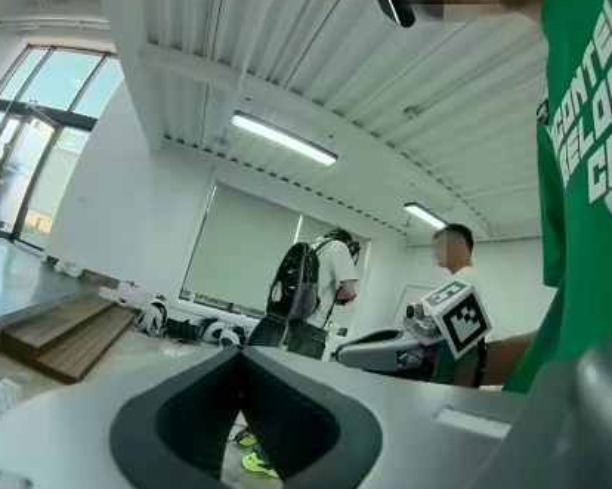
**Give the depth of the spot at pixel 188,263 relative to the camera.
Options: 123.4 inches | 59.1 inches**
123.4 inches

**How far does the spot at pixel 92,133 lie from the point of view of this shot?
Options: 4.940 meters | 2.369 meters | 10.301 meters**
2.369 meters

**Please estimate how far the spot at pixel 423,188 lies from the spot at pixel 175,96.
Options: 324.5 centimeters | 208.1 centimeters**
324.5 centimeters

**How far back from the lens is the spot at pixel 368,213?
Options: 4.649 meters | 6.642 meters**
4.649 meters

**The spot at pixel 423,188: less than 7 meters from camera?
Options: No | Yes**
Yes

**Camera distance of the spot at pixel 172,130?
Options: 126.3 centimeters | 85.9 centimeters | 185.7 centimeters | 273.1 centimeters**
273.1 centimeters

